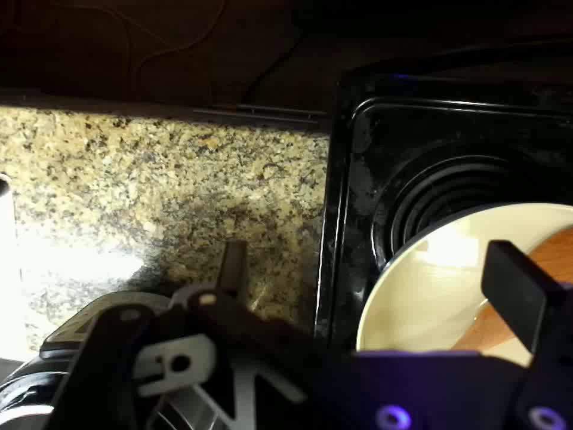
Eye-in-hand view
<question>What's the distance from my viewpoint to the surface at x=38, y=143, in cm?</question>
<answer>53.2</answer>
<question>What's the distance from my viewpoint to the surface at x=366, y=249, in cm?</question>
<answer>45.3</answer>
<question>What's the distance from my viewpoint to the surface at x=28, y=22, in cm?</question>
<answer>136.0</answer>
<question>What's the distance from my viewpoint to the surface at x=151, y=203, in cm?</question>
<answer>53.2</answer>
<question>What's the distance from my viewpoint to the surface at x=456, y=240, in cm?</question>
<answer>41.6</answer>
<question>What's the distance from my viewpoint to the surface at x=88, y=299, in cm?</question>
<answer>58.0</answer>
